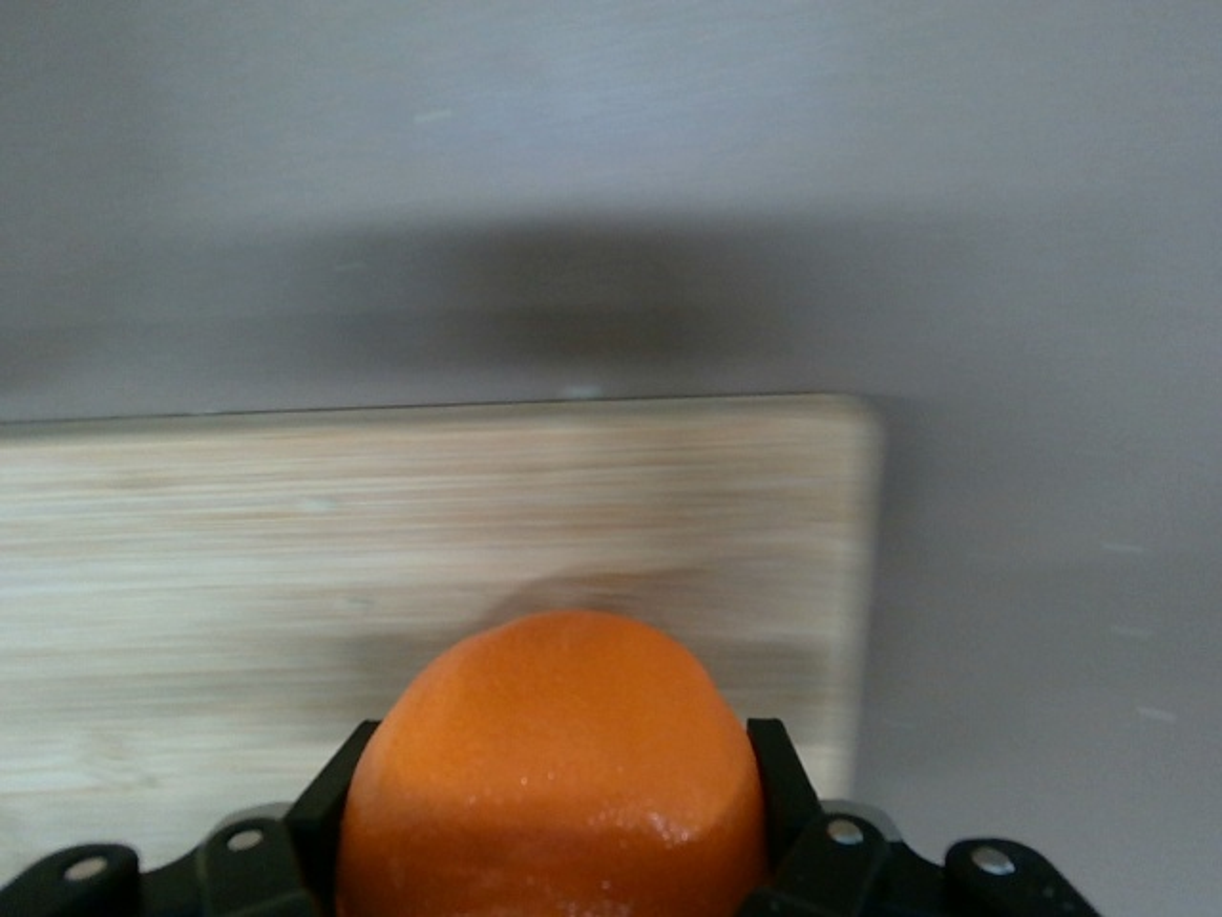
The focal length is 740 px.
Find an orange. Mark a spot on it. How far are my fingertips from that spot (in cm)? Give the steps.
Where the fingertips would meet: pixel (570, 746), depth ≈ 16.4 cm
Orange: pixel (562, 768), depth ≈ 10.6 cm
Ahead = object depth - fingertip depth = 10.6 - 16.4 = -5.8 cm
Right of the fingertips ≈ 0.2 cm
Down from the fingertips ≈ -1.9 cm
Distance = sqrt(ahead^2 + right^2 + down^2) = sqrt((-5.8)^2 + 0.2^2 + (-1.9)^2) = 6.1 cm
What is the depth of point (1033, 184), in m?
0.146
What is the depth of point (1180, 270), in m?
0.152
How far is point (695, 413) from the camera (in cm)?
15.3
